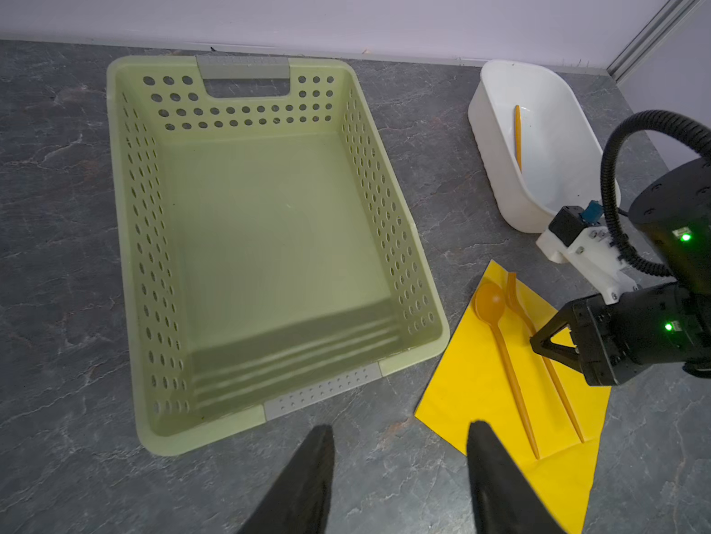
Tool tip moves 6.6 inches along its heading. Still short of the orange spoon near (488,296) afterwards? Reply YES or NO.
YES
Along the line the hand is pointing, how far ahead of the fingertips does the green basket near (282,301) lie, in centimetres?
Projected onto the approach axis, the distance from the fingertips to the green basket near (282,301) comes to 19.5 centimetres.
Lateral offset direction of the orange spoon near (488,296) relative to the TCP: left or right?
From the hand's current position, the orange spoon near (488,296) is to the right.
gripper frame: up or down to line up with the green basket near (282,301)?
In gripper coordinates, pointing straight at the green basket near (282,301) requires the gripper to move down.
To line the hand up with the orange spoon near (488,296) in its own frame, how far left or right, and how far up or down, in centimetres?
The alignment correction needed for the orange spoon near (488,296) in gripper coordinates is 11.0 centimetres right and 9.7 centimetres down.
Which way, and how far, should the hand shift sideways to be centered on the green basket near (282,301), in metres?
The left-right offset of the green basket near (282,301) with respect to the end effector is 0.108 metres left.
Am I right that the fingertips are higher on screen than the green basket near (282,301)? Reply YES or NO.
NO.
